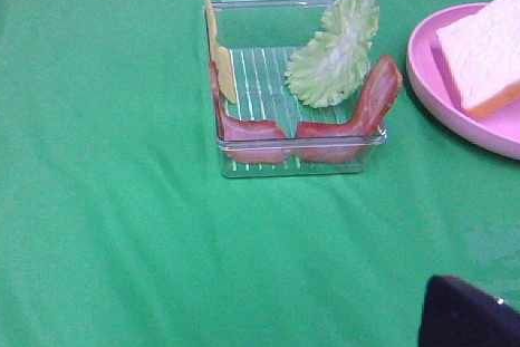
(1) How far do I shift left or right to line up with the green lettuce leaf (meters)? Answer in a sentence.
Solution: The off-center distance of the green lettuce leaf from the gripper centerline is 0.122 m to the right.
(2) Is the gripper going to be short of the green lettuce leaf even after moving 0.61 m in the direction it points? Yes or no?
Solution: no
